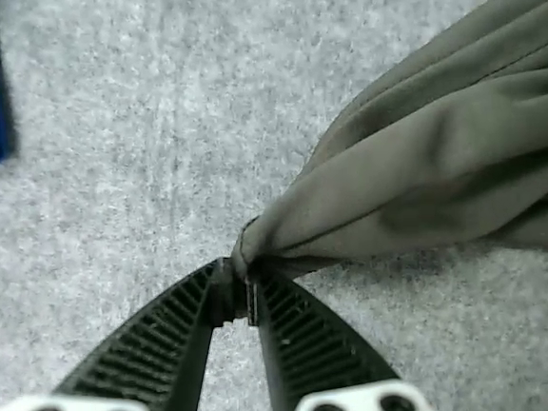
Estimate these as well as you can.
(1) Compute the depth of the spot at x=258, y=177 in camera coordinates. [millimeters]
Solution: 150
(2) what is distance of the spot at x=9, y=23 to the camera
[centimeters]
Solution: 15.8
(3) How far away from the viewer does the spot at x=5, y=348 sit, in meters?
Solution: 0.174
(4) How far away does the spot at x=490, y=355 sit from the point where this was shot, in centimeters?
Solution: 14.3
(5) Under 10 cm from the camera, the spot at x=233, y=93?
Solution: no
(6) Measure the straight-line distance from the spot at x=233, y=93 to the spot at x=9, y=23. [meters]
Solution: 0.090
